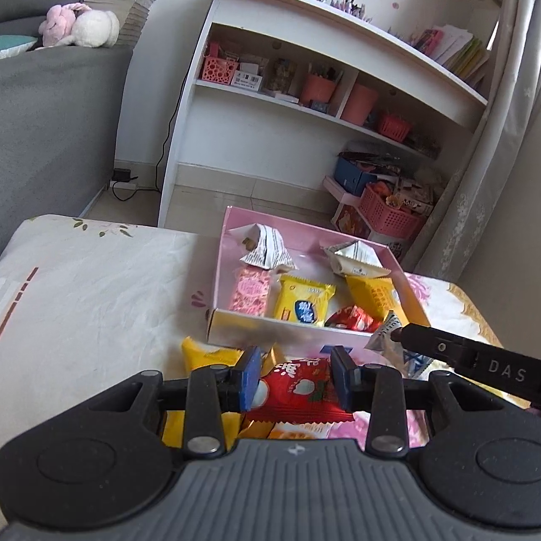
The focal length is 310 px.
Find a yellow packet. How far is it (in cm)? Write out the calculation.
Position in the image: (303, 299)
Edge pixels: (278, 295), (327, 305)
Size in the image = √((327 − 278)² + (305 − 295)²) = 50 px
True size ≈ 5.4 cm
Depth = focal length × true size ÷ size in the image = 310 × 5.4 ÷ 50 = 33.5 cm
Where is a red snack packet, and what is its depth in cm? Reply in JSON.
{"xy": [296, 392], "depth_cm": 13.3}
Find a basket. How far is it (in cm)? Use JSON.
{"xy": [392, 126], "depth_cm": 101.8}
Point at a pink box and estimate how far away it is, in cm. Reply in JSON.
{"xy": [233, 329], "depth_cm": 27.0}
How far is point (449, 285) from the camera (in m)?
0.57
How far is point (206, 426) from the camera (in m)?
0.07
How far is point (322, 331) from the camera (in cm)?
28.4
